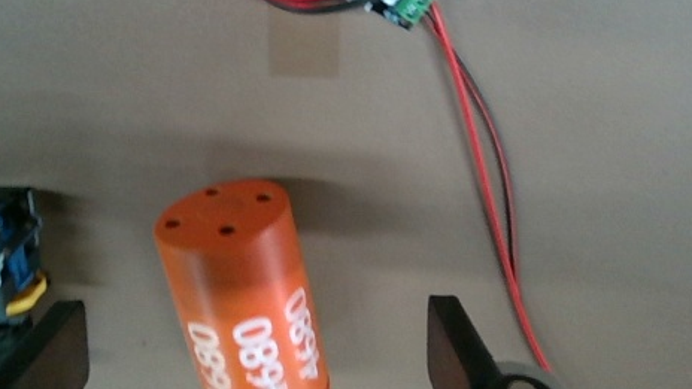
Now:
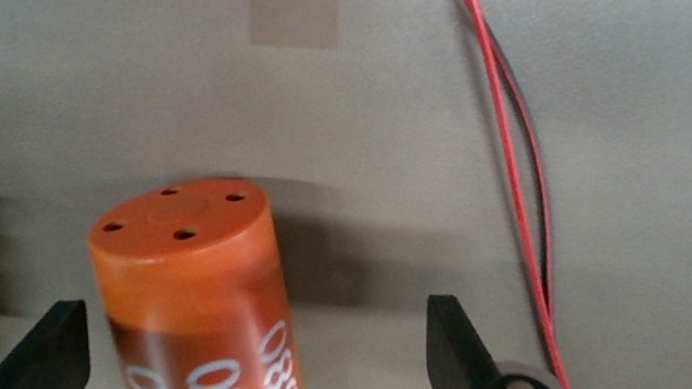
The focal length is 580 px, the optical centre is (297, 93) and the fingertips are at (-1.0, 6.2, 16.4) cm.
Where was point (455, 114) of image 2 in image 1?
[435, 123]
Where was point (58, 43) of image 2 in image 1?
[118, 80]
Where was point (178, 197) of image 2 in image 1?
[219, 197]
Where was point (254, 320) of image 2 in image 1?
[281, 291]
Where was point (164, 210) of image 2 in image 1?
[209, 209]
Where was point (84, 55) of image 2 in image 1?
[139, 88]
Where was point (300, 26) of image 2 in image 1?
[309, 60]
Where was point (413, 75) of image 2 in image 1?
[401, 95]
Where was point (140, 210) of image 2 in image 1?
[191, 209]
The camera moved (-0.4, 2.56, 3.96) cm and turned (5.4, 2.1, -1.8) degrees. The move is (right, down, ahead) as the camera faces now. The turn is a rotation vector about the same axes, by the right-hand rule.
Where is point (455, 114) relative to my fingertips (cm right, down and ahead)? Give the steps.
In image 1: (435, 123)
Lens distortion: small
Corrected for the turn = (435, 123) rotated by (-5.4, -2.1, 1.8) degrees = (412, 182)
Shift in y = 182 - 114 = 68 px
Pixels from centre = 182 - 93 = 89 px
Depth = (focal length * move down - pixels from centre * move ahead) / shift = (580 * 2.56 - 89 * 3.96) / 68 = (1484.8 - 352.44) / 68 = 1132.36 / 68 = 16.7 cm
Right of the camera = (x - centre x) * depth / focal length = (455 - 297) * 16.7 / 580 = 4.5 cm
Down from the camera = (y - centre y) * depth / focal length = (114 - 93) * 16.7 / 580 = 0.6 cm
Offset = (right, down, depth) - fingertips = (4.5, 0.6, 16.7) - (-1.0, 6.2, 16.4) = (5.5, -5.6, 0.3) cm
Would closing now pinch that exact spot? no
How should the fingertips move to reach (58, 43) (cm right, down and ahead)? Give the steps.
In image 1: (118, 80)
Lens distortion: small
Corrected for the turn = (118, 80) rotated by (-5.4, -2.1, 1.8) degrees = (94, 129)
Shift in y = 129 - 43 = 86 px
Pixels from centre = 129 - 93 = 36 px
Depth = (focal length * move down - pixels from centre * move ahead) / shift = (580 * 2.56 - 36 * 3.96) / 86 = (1484.8 - 142.56) / 86 = 1342.24 / 86 = 15.6 cm
Right of the camera = (x - centre x) * depth / focal length = (58 - 297) * 15.6 / 580 = -6.4 cm
Down from the camera = (y - centre y) * depth / focal length = (43 - 93) * 15.6 / 580 = -1.3 cm
Offset = (right, down, depth) - fingertips = (-6.4, -1.3, 15.6) - (-1.0, 6.2, 16.4) = (-5.4, -7.5, -0.8) cm
Would closing now pinch that exact spot? no
